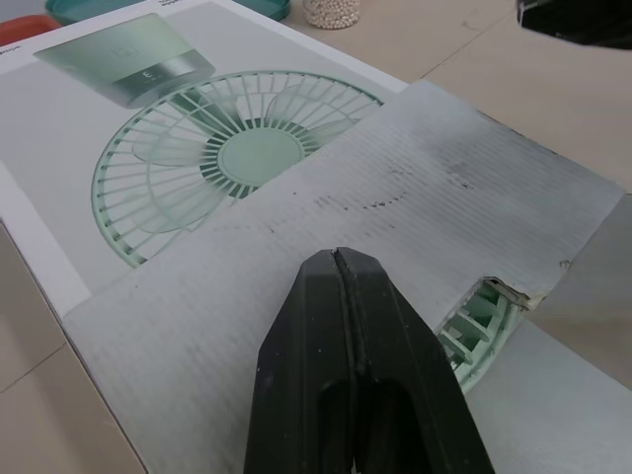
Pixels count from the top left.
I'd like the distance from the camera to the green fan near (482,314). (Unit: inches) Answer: around 3.9 in
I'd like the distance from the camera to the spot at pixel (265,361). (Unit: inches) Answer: around 2.6 in
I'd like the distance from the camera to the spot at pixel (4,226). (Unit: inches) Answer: around 4.6 in
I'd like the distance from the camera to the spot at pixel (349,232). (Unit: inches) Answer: around 4.5 in
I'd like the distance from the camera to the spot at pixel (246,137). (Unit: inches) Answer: around 5.5 in
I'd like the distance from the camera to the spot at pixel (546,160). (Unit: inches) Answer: around 5.2 in
